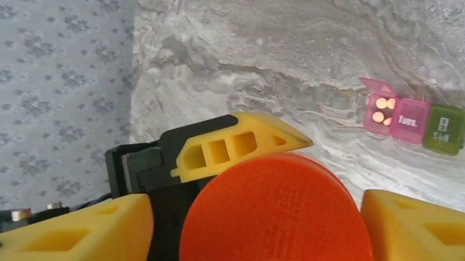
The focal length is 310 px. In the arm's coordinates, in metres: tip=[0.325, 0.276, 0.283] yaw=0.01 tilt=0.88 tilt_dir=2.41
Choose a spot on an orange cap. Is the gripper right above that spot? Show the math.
Orange cap: at (275, 218)
Spot straight below the gripper: (256, 207)
Gap right in the image ≈ 0.015 m
Gap up in the image ≈ 0.002 m
Image right, in the arm's axes = (cos(yaw), sin(yaw)) = (cos(0.01), sin(0.01)) = (1.000, 0.010)
Image up, in the arm's axes = (-sin(yaw), cos(yaw)) = (-0.010, 1.000)
Move = gap right · image right + gap up · image up = 0.015 · (1.000, 0.010) + 0.002 · (-0.010, 1.000) = (0.015, 0.002) m
Goal = tip + move = (0.325, 0.276) + (0.015, 0.002) = (0.340, 0.278) m
Length of the move = √(0.015² + 0.002²) = 0.015 m
Lined up (within 0.02 m)? 0.015 < 0.02, so yes
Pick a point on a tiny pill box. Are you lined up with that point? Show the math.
Tiny pill box: at (410, 114)
Spot straight below the gripper: (256, 207)
Gap right in the image ≈ -0.020 m (measured parallel to the ground, though from here the point appears right of the landing spot)
Gap up in the image ≈ 0.031 m
Image right, in the arm's axes = (cos(yaw), sin(yaw)) = (cos(0.01), sin(0.01)) = (1.000, 0.010)
Image up, in the arm's axes = (-sin(yaw), cos(yaw)) = (-0.010, 1.000)
Move = gap right · image right + gap up · image up = -0.020 · (1.000, 0.010) + 0.031 · (-0.010, 1.000) = (-0.020, 0.031) m
Goal = tip + move = (0.325, 0.276) + (-0.020, 0.031) = (0.305, 0.307) m
Length of the move = √((-0.020)² + 0.031²) = 0.037 m
Lined up (within 0.02 m)? 0.037 ≥ 0.02, so no
